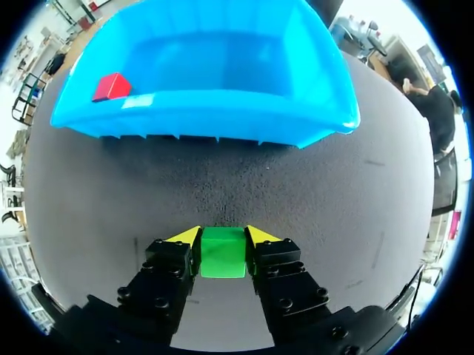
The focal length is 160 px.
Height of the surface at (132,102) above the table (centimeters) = 7.1
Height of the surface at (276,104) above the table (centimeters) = 7.1
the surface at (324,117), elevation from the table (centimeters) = 6.9
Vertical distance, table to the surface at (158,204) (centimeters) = 0.0
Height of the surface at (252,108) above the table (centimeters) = 7.0
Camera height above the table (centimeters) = 12.8
